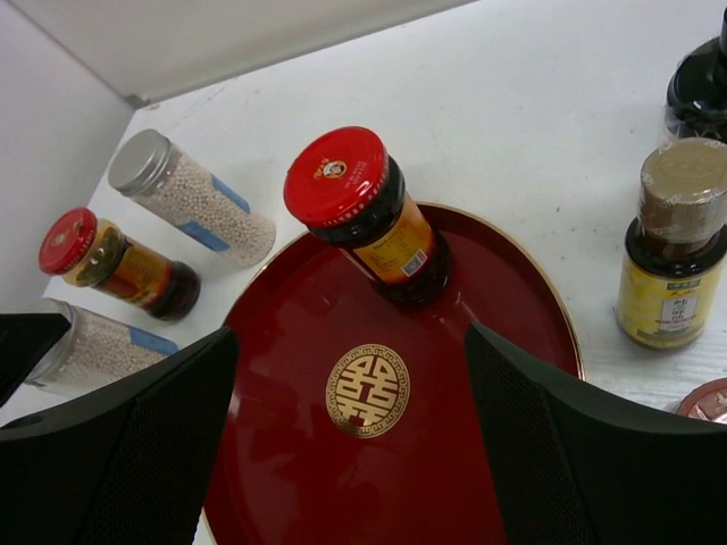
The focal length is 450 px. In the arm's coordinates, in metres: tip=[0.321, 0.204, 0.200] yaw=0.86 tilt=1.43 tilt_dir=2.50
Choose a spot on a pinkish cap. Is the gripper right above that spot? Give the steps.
Pinkish cap: at (709, 399)
Where the gripper would land: (490, 432)
Error right in the picture ≈ 0.103 m
Error up in the picture ≈ -0.018 m (measured in the arm's xy plane; from this camera angle, the point appears above the landing spot)
Picture right, in the arm's axes = (cos(yaw), sin(yaw)) = (cos(0.86), sin(0.86)) = (0.652, 0.758)
Picture up, in the arm's axes = (-sin(yaw), cos(yaw)) = (-0.758, 0.652)
Move = error right * picture right + error up * picture up = 0.103 * (0.652, 0.758) + (-0.018) * (-0.758, 0.652) = (0.081, 0.066) m
New position = tip + move = (0.321, 0.204) + (0.081, 0.066) = (0.402, 0.270) m
Length of the move = sqrt(0.081^2 + 0.066^2) = 0.104 m
Lined up (within 0.02 m)? 0.104 >= 0.02, so no
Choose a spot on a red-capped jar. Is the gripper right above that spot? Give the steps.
Red-capped jar: at (357, 204)
Where the gripper would land: (490, 432)
Error right in the picture ≈ -0.021 m
Error up in the picture ≈ 0.094 m
Picture right, in the arm's axes = (cos(yaw), sin(yaw)) = (cos(0.86), sin(0.86)) = (0.652, 0.758)
Picture up, in the arm's axes = (-sin(yaw), cos(yaw)) = (-0.758, 0.652)
Move = error right * picture right + error up * picture up = -0.021 * (0.652, 0.758) + 0.094 * (-0.758, 0.652) = (-0.085, 0.045) m
New position = tip + move = (0.321, 0.204) + (-0.085, 0.045) = (0.236, 0.249) m
Length of the move = sqrt((-0.085)^2 + 0.045^2) = 0.096 m
Lined up (within 0.02 m)? 0.096 >= 0.02, so no
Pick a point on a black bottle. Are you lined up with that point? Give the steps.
Black bottle: at (699, 90)
Where the gripper would land: (490, 432)
Error right in the picture ≈ 0.144 m
Error up in the picture ≈ 0.113 m
Picture right, in the arm's axes = (cos(yaw), sin(yaw)) = (cos(0.86), sin(0.86)) = (0.652, 0.758)
Picture up, in the arm's axes = (-sin(yaw), cos(yaw)) = (-0.758, 0.652)
Move = error right * picture right + error up * picture up = 0.144 * (0.652, 0.758) + 0.113 * (-0.758, 0.652) = (0.008, 0.183) m
New position = tip + move = (0.321, 0.204) + (0.008, 0.183) = (0.329, 0.387) m
Length of the move = sqrt(0.008^2 + 0.183^2) = 0.183 m
Lined up (within 0.02 m)? 0.183 >= 0.02, so no
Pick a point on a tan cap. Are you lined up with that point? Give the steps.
Tan cap: at (683, 195)
Where the gripper would land: (490, 432)
Error right in the picture ≈ 0.111 m
Error up in the picture ≈ 0.037 m
Picture right, in the arm's axes = (cos(yaw), sin(yaw)) = (cos(0.86), sin(0.86)) = (0.652, 0.758)
Picture up, in the arm's axes = (-sin(yaw), cos(yaw)) = (-0.758, 0.652)
Move = error right * picture right + error up * picture up = 0.111 * (0.652, 0.758) + 0.037 * (-0.758, 0.652) = (0.044, 0.108) m
New position = tip + move = (0.321, 0.204) + (0.044, 0.108) = (0.365, 0.312) m
Length of the move = sqrt(0.044^2 + 0.108^2) = 0.117 m
Lined up (within 0.02 m)? 0.117 >= 0.02, so no
